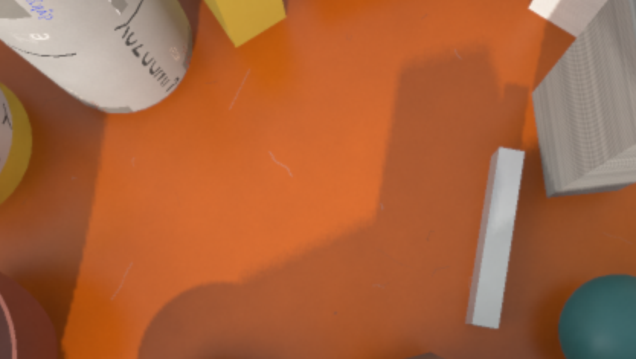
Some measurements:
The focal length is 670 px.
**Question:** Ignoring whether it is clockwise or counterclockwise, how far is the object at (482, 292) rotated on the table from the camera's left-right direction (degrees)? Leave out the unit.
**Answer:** 79

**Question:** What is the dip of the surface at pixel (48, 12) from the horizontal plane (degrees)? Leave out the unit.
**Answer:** 90

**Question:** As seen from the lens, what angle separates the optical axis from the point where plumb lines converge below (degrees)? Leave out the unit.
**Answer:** 12

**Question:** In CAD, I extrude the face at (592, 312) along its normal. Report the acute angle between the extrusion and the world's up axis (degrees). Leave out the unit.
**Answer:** 50

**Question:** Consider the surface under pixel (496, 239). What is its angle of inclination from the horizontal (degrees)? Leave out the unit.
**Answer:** 0

